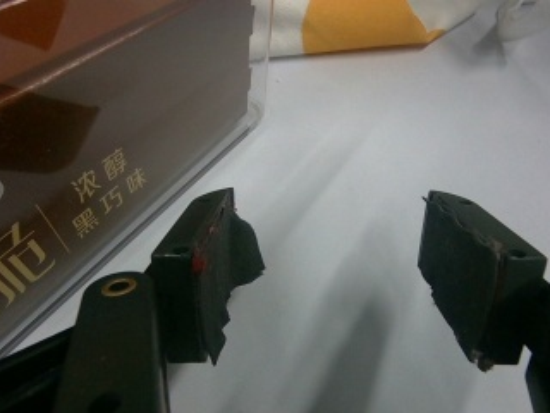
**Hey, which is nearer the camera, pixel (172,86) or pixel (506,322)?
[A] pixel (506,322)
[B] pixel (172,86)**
[A]

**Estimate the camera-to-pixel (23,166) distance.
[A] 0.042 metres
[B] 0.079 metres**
[B]

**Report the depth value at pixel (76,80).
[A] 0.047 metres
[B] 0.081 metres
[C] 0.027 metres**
[B]

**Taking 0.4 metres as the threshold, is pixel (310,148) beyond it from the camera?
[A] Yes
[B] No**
[B]

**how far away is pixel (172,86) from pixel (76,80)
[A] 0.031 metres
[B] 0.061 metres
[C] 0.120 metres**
[A]

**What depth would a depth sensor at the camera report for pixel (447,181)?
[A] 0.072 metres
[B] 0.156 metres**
[B]

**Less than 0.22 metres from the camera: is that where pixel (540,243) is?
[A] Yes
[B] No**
[A]

